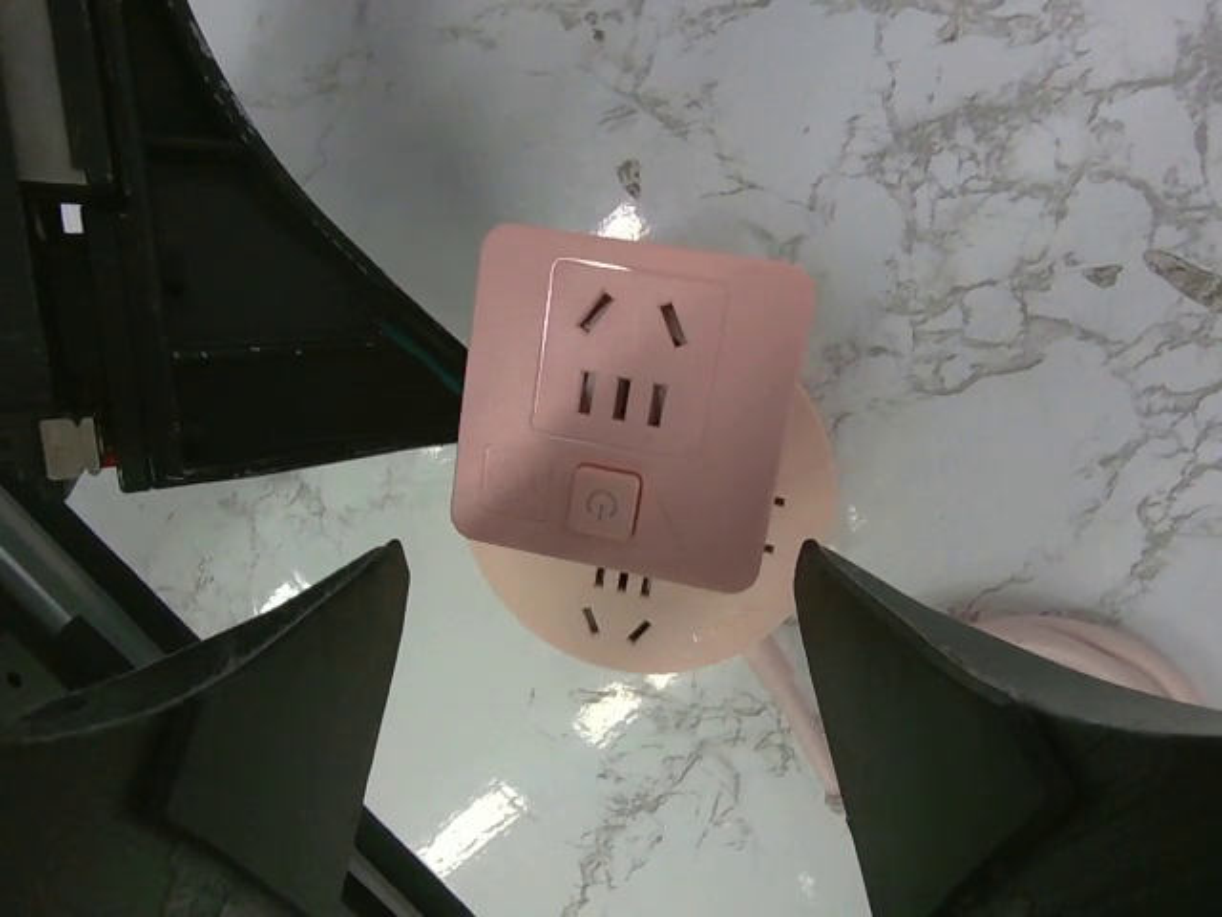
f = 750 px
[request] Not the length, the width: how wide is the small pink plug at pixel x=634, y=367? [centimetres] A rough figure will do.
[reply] 6 centimetres
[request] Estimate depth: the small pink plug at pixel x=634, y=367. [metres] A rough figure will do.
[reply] The small pink plug at pixel x=634, y=367 sits about 0.13 metres away.
